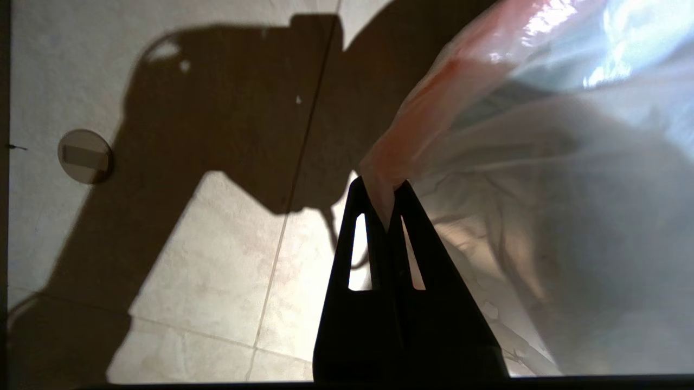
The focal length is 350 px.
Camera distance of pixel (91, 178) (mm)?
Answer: The camera sees pixel (91, 178) at a depth of 385 millimeters.
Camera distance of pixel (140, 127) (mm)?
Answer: The camera sees pixel (140, 127) at a depth of 370 millimeters.
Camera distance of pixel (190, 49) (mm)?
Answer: The camera sees pixel (190, 49) at a depth of 349 millimeters.
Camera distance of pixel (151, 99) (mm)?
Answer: The camera sees pixel (151, 99) at a depth of 362 millimeters.
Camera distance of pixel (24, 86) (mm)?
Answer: The camera sees pixel (24, 86) at a depth of 363 millimeters.
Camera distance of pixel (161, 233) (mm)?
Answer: The camera sees pixel (161, 233) at a depth of 400 millimeters.
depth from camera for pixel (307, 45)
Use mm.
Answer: From where the picture was taken, pixel (307, 45) is about 345 millimeters away.
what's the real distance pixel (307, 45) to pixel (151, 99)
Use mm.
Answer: The distance separating pixel (307, 45) and pixel (151, 99) is roughly 170 millimeters.
